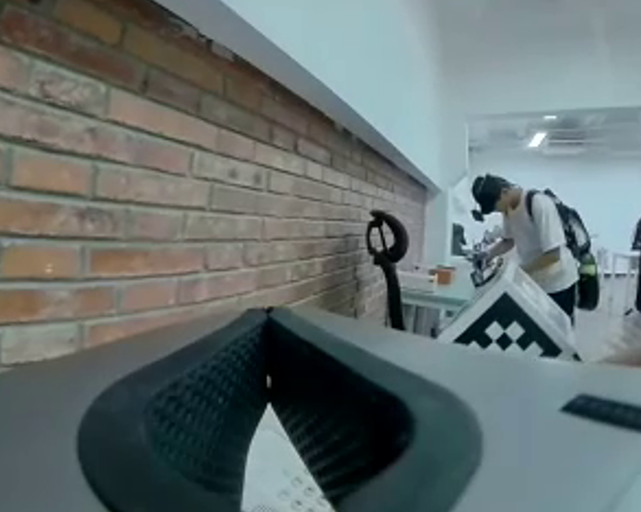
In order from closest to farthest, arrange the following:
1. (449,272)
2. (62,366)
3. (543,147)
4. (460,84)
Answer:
(62,366) < (449,272) < (460,84) < (543,147)

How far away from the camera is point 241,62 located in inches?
23.83

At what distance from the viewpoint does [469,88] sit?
105.78 inches

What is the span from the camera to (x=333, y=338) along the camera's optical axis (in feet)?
0.335

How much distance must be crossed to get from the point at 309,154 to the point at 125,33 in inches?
24.84

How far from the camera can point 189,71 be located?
19.21 inches

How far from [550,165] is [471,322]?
293.71 inches

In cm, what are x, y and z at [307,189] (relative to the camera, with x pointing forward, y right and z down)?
(94.5, -3.5, -18.9)

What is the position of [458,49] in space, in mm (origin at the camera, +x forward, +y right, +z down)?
(2656, 1392, -1838)

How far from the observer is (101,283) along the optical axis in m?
0.433

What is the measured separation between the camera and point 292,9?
514 millimetres

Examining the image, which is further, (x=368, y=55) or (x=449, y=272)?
(x=449, y=272)

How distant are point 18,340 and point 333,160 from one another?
3.187ft

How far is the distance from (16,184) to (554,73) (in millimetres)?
3521

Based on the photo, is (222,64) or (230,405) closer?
(230,405)

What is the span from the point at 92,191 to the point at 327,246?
0.799m

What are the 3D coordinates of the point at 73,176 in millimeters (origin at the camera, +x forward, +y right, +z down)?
(358, -329, -89)

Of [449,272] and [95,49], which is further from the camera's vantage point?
[449,272]

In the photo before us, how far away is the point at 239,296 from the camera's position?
73.8 cm

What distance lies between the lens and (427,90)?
1.930 metres

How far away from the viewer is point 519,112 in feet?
8.389

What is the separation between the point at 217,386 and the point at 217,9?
503mm

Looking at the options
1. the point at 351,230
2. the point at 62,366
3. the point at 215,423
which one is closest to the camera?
the point at 62,366
